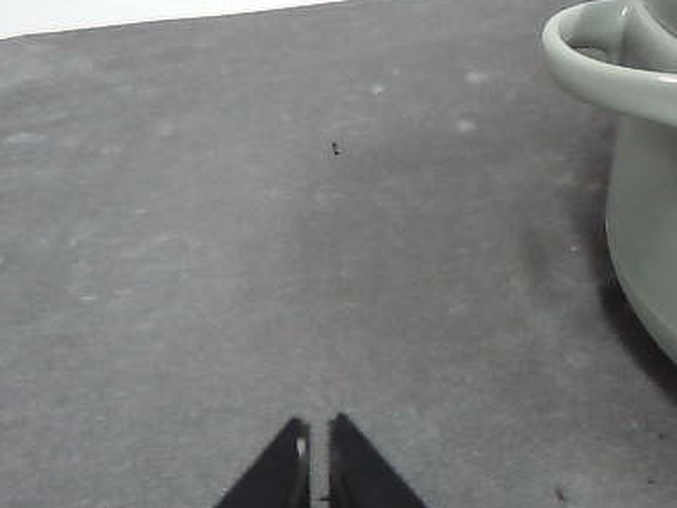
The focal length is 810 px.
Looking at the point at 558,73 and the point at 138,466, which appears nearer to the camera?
the point at 558,73

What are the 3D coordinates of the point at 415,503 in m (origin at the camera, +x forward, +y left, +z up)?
(0.084, -0.008, -0.026)

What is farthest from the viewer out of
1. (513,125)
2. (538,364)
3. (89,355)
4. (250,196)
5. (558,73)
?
(513,125)

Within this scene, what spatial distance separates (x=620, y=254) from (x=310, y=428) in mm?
126

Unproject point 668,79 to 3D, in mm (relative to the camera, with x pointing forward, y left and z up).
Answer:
(203, -82, 44)

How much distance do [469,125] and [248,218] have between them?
0.150 meters

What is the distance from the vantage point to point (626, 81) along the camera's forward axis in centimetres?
20.7

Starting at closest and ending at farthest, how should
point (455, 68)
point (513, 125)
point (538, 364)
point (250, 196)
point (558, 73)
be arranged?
point (558, 73), point (538, 364), point (250, 196), point (513, 125), point (455, 68)

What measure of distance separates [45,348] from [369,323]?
13.7 cm

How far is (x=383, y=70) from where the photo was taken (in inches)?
22.32

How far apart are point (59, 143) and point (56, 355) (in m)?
0.224

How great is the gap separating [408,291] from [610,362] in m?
0.088

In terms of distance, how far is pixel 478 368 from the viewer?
30.4cm

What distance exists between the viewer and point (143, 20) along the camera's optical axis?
0.724 metres

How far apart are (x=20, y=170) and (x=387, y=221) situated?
242 millimetres

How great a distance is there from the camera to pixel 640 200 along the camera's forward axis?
0.856 ft

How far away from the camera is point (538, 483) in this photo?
0.256 m

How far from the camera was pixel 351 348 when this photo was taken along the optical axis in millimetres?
321

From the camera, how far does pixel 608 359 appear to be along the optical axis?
0.300m

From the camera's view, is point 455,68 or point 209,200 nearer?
point 209,200

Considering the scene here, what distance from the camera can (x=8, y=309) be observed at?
369mm

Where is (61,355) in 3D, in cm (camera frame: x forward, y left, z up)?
(33.7, 11.5, -4.2)

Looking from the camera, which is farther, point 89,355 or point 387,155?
point 387,155
